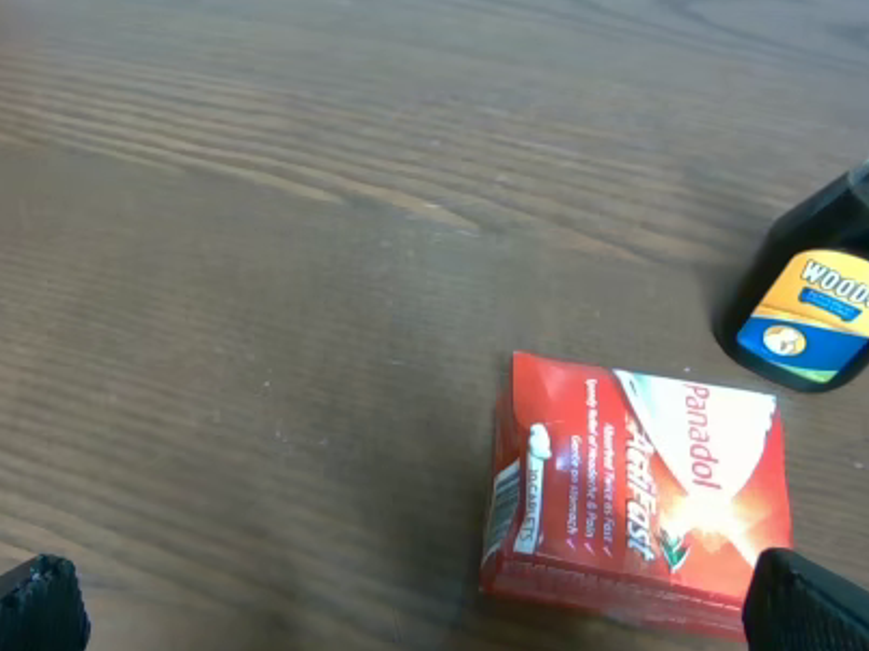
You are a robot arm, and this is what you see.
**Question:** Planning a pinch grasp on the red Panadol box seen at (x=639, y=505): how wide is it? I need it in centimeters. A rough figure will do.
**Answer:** 8 centimeters

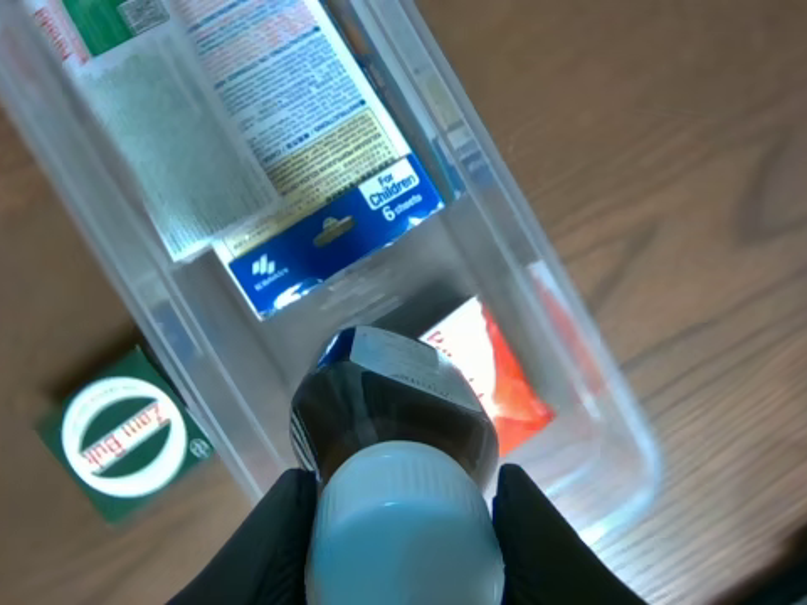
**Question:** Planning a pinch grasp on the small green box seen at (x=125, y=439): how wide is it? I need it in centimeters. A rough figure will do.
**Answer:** 6 centimeters

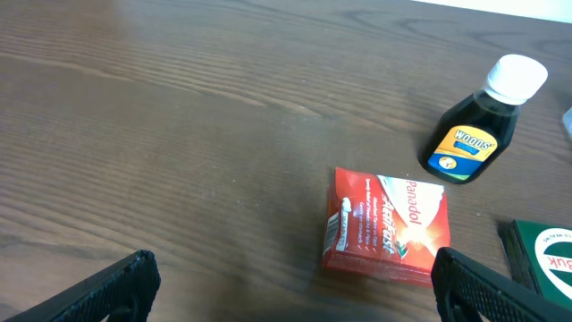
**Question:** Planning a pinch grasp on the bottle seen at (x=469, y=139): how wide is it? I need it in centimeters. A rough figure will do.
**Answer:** 5 centimeters

